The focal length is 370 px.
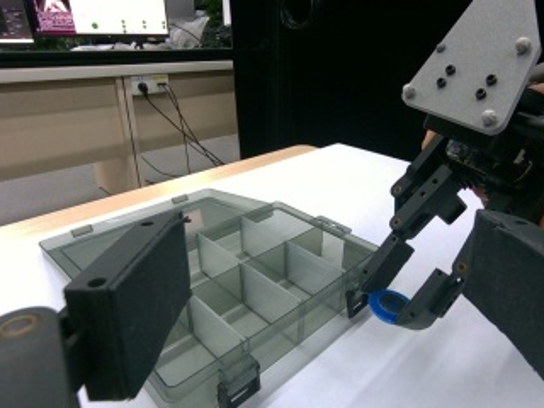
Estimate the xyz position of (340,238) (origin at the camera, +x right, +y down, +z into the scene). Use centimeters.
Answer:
(6.4, 3.2, 33.9)

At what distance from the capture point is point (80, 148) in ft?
3.986

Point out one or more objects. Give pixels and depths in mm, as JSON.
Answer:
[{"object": "disc", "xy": [390, 305], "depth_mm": 219}]

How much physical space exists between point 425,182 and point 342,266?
0.144 m

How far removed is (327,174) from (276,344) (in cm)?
39.9

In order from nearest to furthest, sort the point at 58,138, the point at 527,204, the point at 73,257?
the point at 527,204 → the point at 73,257 → the point at 58,138

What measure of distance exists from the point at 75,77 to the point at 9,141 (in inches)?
10.35

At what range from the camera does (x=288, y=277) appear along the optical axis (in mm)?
335

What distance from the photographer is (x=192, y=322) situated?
0.896 ft

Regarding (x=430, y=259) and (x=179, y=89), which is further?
(x=179, y=89)

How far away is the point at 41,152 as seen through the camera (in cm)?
115.7

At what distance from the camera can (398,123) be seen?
92.7 cm

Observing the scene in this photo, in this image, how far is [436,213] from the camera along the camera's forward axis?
0.220 metres

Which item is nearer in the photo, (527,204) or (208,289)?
(527,204)

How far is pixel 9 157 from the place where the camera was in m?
1.118

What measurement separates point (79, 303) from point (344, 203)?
18.07 inches

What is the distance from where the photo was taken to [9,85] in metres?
1.063

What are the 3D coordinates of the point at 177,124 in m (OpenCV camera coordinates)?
(-0.344, -0.291, 1.385)
